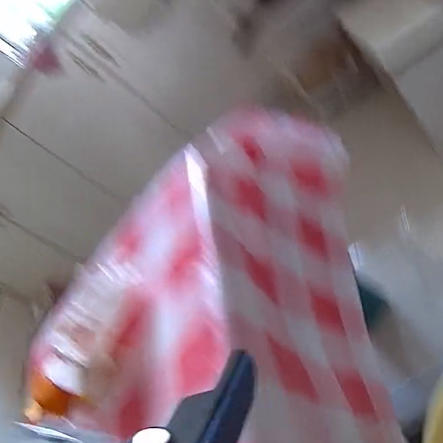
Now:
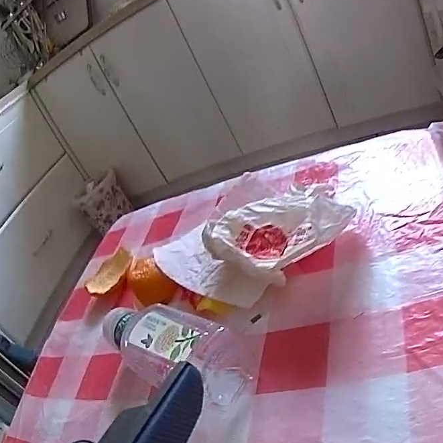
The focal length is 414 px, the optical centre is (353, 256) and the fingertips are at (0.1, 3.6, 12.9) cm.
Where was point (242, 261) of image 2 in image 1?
[78, 360]
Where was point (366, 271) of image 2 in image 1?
[160, 327]
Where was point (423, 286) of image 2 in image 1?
[191, 326]
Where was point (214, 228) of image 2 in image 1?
[58, 341]
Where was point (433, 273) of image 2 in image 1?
[195, 311]
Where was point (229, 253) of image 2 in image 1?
[68, 358]
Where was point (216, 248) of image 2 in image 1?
[61, 357]
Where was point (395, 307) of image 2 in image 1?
[176, 354]
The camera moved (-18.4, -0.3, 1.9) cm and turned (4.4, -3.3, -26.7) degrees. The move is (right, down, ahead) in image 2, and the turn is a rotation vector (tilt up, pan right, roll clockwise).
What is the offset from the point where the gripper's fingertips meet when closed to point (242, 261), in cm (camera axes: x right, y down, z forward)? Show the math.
Match in image 1: (78, 360)
Lens distortion: too large to triangulate
Depth by eye: about 32.2 cm
Right of the camera: about -8.9 cm
Down from the camera: about 0.4 cm
From the fingertips = (right, down, depth) - fingertips = (-8.9, 0.4, 32.2) - (0.1, 3.6, 12.9) = (-9.0, -3.2, 19.3) cm
Between the fingers? no
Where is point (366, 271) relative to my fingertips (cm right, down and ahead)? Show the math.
Match in image 1: (160, 327)
Lens distortion: too large to triangulate
Depth by eye: about 33.1 cm
Right of the camera = (x - centre x) * depth / focal length = (366 - 353) * 33.1 / 414 = 1.0 cm
Down from the camera = (y - centre y) * depth / focal length = (271 - 256) * 33.1 / 414 = 1.2 cm
From the fingertips = (right, down, depth) - fingertips = (1.0, 1.2, 33.1) - (0.1, 3.6, 12.9) = (0.9, -2.4, 20.2) cm
Between the fingers? no
